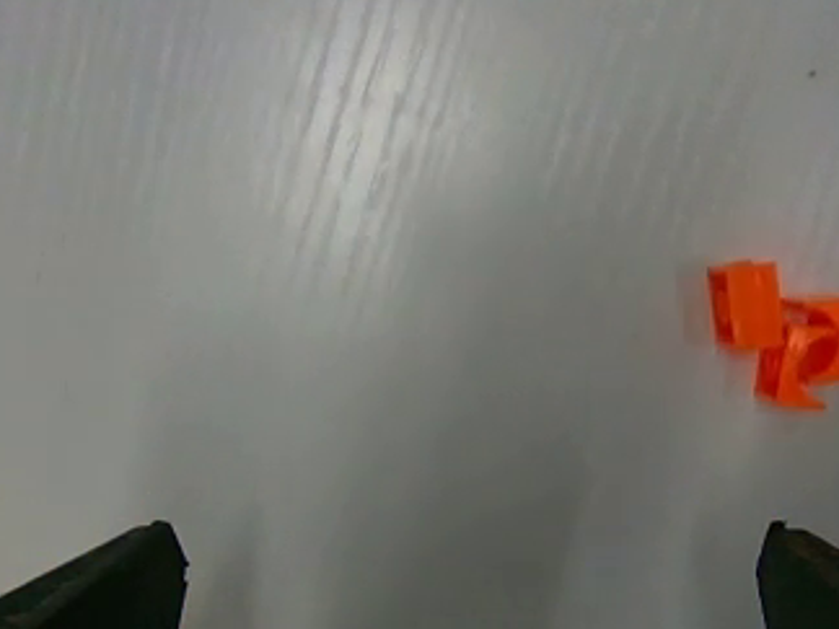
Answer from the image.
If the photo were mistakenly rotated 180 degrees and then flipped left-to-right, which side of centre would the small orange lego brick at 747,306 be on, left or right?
right
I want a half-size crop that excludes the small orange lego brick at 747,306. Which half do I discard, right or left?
right
